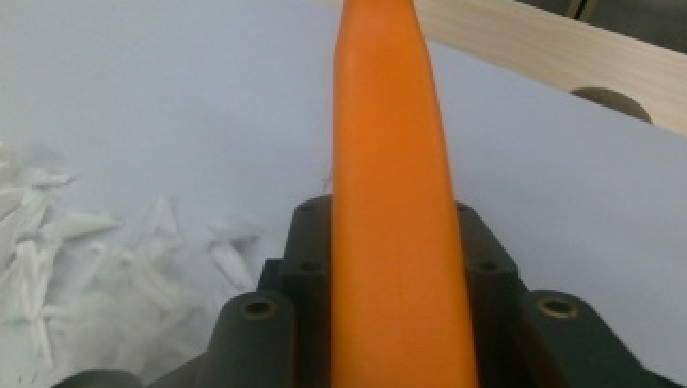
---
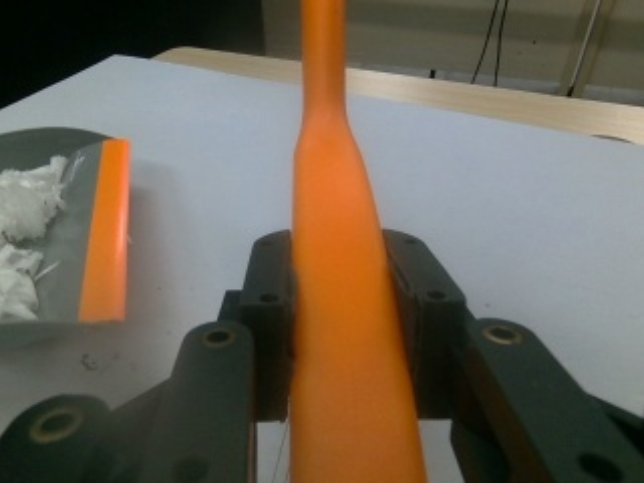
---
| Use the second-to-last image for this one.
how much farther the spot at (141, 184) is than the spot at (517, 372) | 135 millimeters. |
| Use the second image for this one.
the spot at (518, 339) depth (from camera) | 71 millimeters. |
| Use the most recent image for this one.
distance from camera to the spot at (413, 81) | 456 millimeters. |
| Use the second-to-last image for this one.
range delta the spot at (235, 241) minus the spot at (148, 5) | -102 millimeters. |
